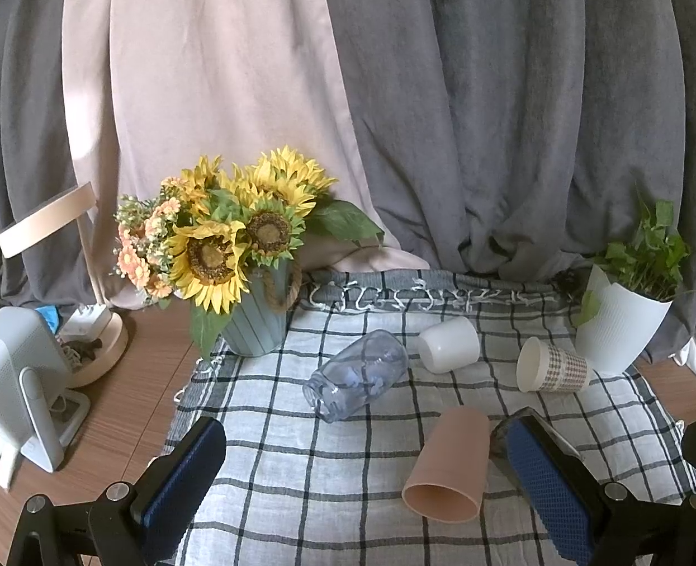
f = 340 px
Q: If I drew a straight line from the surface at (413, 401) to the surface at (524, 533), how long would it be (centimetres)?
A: Close to 20.1 cm.
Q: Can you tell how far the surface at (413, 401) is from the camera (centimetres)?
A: That's 38.1 cm.
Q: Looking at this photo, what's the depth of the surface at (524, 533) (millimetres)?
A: The depth is 230 mm.
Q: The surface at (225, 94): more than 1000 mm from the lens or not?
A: No.
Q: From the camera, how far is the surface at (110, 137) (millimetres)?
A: It's about 472 mm away.
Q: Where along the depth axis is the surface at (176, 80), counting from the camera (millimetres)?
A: Depth: 429 mm.
